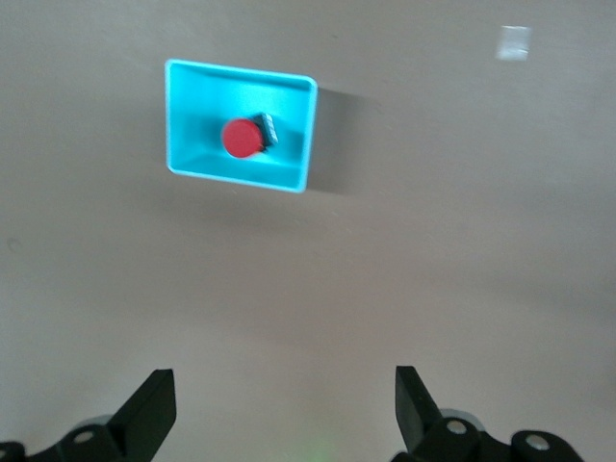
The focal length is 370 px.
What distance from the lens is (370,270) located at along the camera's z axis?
1.535 ft

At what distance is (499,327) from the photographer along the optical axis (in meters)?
0.471

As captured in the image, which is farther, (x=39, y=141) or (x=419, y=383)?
(x=39, y=141)

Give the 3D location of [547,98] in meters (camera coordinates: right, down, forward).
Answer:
(0.238, -0.138, 0.373)

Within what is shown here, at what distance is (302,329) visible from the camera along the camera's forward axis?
1.686 ft

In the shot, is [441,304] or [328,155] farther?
[441,304]

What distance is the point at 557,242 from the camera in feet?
1.387

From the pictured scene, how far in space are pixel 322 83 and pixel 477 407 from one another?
1.567 ft

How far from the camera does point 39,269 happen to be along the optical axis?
54.0cm

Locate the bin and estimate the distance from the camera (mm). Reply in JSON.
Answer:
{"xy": [294, 106], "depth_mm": 407}

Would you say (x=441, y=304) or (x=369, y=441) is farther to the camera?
(x=369, y=441)

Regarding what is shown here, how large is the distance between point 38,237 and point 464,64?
1.914 feet

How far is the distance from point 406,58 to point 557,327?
0.372 meters

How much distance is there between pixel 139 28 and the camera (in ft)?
1.321

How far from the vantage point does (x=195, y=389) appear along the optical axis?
1.908 ft

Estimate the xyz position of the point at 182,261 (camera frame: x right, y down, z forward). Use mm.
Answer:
(-173, 35, 502)

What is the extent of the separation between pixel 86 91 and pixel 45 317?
356 millimetres

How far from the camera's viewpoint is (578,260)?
1.399 ft
